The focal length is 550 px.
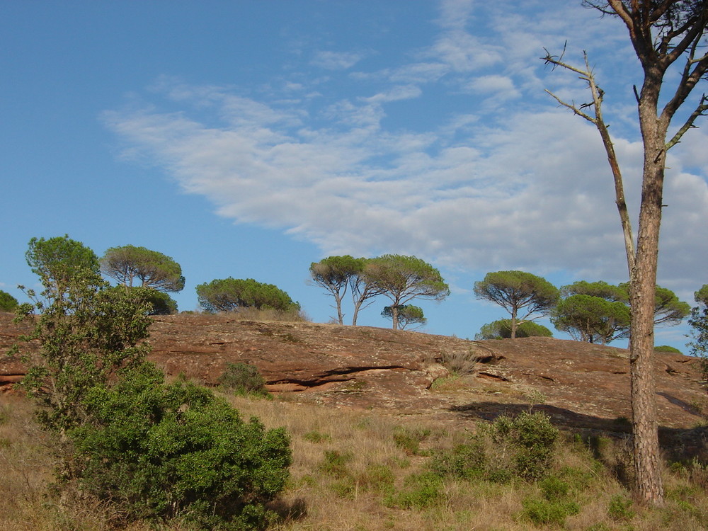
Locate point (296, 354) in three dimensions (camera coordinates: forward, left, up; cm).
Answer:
(2077, 218, -336)

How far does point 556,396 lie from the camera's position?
766 inches

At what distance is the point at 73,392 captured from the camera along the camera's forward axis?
723cm

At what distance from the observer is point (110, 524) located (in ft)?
21.3

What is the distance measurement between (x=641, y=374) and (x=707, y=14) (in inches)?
280

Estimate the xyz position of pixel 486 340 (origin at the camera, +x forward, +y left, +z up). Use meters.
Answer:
(28.27, -6.83, -3.88)

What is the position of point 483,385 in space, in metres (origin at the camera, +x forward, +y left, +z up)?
(21.48, -5.08, -4.70)

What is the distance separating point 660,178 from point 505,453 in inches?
230

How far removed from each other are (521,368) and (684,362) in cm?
1247

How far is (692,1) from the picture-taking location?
440 inches

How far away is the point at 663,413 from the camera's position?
17656 mm

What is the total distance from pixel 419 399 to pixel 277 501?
1020cm

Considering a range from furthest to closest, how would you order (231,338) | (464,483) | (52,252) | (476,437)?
(52,252) > (231,338) > (476,437) > (464,483)

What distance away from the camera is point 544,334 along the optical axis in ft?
171

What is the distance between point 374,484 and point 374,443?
6.90 feet

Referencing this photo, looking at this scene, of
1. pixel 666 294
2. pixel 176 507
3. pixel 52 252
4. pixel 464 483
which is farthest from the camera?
pixel 666 294

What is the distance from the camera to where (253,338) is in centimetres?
2194

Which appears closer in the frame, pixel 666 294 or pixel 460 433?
pixel 460 433

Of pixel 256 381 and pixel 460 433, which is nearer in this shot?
pixel 460 433

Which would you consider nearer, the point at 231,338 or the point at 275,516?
the point at 275,516

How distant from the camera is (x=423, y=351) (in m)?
23.0

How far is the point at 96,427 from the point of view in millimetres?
6949

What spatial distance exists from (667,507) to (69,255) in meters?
34.6
